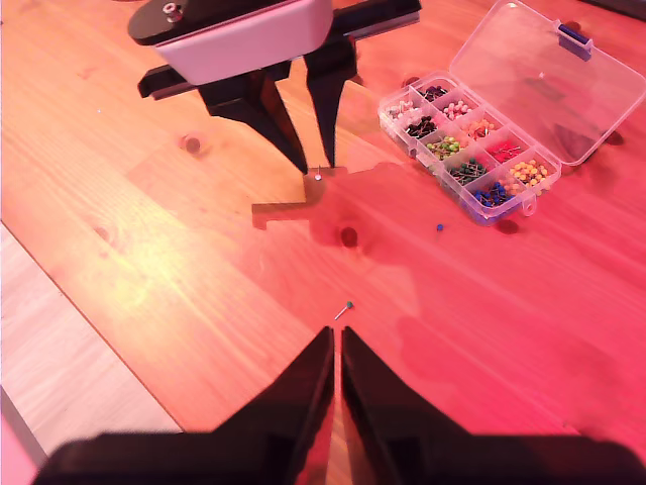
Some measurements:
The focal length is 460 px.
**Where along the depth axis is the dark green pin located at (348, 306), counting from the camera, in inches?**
10.8in

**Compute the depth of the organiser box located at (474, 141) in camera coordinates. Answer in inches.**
12.3in

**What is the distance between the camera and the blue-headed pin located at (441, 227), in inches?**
11.7in

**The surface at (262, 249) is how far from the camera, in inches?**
12.0in

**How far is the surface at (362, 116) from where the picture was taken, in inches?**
14.2in

